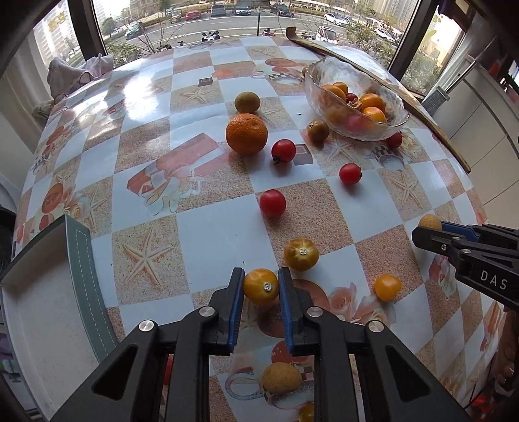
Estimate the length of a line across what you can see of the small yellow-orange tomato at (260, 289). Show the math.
Actual size ≈ 2.3 cm
Edge pixels: (258, 268), (263, 306)
Size in the image = √((263 − 258)² + (306 − 268)²) = 38 px
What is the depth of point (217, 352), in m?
0.07
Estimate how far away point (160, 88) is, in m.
0.21
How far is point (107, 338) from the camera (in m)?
0.10
